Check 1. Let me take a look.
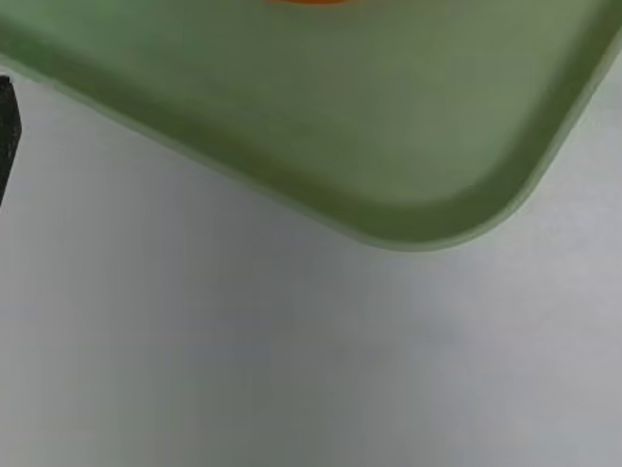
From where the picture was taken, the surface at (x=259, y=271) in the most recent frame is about 0.245m away.
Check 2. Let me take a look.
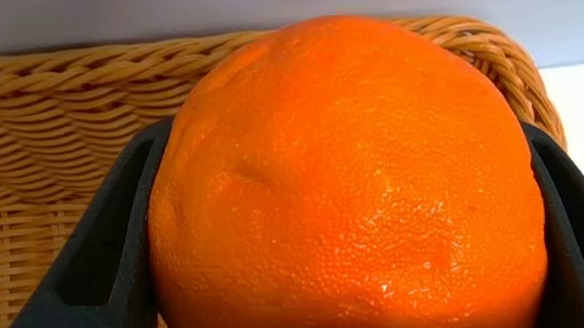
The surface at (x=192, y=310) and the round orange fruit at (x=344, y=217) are 0.029m apart.
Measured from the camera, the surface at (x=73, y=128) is 0.214m away.
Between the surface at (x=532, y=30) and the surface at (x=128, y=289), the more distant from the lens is the surface at (x=532, y=30).
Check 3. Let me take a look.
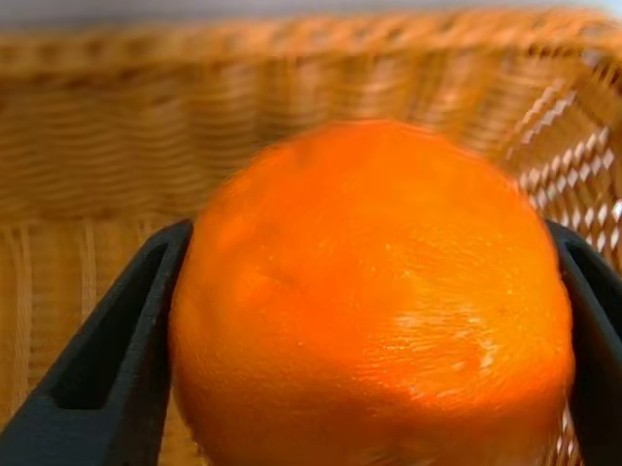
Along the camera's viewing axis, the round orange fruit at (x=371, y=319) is 0.072m out.
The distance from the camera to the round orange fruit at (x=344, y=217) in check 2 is 0.075m.
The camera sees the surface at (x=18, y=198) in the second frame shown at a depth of 0.248m.
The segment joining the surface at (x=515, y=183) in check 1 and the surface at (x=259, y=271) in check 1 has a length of 0.073m.
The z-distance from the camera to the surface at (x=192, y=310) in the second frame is 0.085m.
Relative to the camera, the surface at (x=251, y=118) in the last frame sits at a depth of 0.187m.
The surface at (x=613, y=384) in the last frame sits 0.079m from the camera.
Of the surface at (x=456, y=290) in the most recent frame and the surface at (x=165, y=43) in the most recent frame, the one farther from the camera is the surface at (x=165, y=43) in the most recent frame.
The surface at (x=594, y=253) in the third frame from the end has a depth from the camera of 0.235m.
